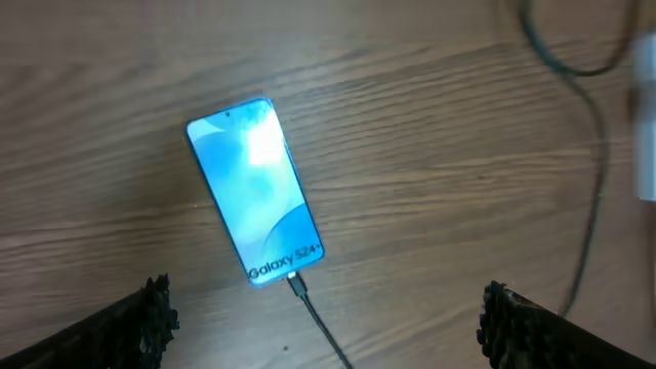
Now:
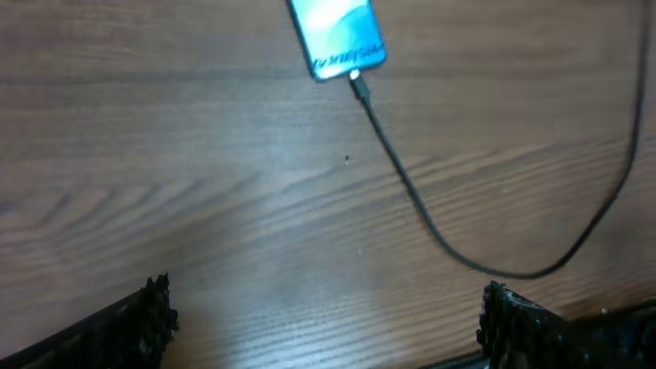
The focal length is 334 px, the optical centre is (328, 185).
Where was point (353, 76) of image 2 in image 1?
[289, 275]
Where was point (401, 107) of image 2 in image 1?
[340, 292]
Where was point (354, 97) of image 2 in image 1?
[291, 293]
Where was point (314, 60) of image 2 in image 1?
[249, 270]
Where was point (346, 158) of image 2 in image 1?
[285, 348]
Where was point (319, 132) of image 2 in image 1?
[257, 331]
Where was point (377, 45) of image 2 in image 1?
[315, 244]
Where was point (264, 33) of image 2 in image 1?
[198, 248]
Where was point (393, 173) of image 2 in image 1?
[332, 353]
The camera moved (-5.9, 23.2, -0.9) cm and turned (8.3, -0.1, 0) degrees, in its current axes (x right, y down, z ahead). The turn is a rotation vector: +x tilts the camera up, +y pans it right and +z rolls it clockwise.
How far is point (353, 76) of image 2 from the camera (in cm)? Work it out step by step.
In image 1: (289, 275)
Lens distortion: small
Corrected for the turn = (289, 275) rotated by (-8.3, 0.1, 0) degrees = (288, 329)
Parallax in y = 329 - 76 = 253 px
Pixels from centre = 329 - 185 = 144 px
Depth = (focal length * move down - pixels from centre * move ahead) / parallax = (334 * 23.2 - 144 * (-0.9)) / 253 = (7748.8 - (-129.6)) / 253 = 7878.4 / 253 = 31.1 cm
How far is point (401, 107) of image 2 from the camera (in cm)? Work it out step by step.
In image 1: (340, 292)
Lens distortion: small
Corrected for the turn = (340, 292) rotated by (-8.3, 0.1, 0) degrees = (341, 348)
Parallax in y = 348 - 107 = 241 px
Pixels from centre = 348 - 185 = 163 px
Depth = (focal length * move down - pixels from centre * move ahead) / parallax = (334 * 23.2 - 163 * (-0.9)) / 241 = (7748.8 - (-146.7)) / 241 = 7895.5 / 241 = 32.8 cm
